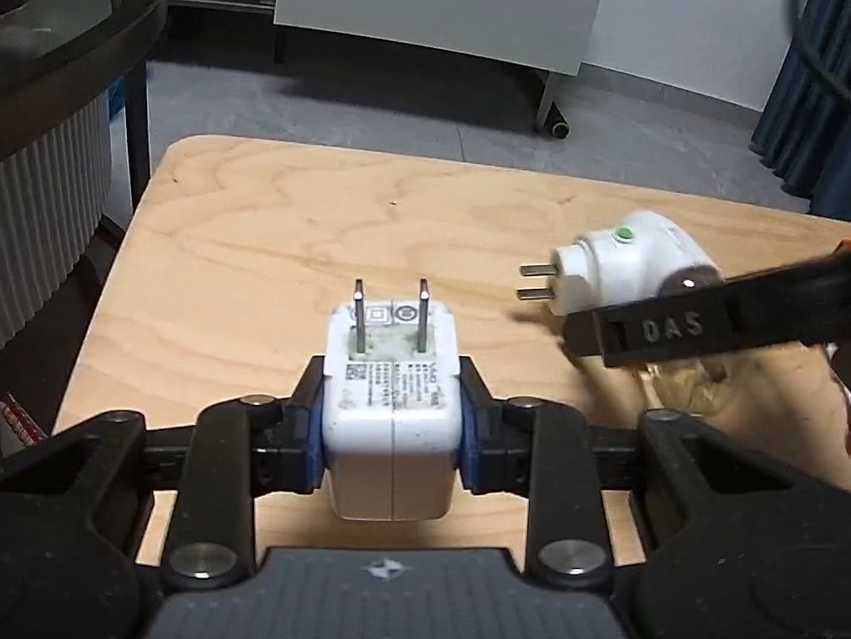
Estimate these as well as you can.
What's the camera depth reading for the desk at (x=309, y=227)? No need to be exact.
roughly 0.30 m
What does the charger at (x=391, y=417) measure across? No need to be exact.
roughly 0.03 m
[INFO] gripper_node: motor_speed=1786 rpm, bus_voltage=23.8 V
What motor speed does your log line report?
1786 rpm
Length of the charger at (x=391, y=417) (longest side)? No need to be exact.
roughly 0.05 m
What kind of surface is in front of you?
It is a light-coloured wooden tabletop with visible grain.
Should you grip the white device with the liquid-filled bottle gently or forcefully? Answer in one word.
Gently
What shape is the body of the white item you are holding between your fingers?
Boxy with rounded edges
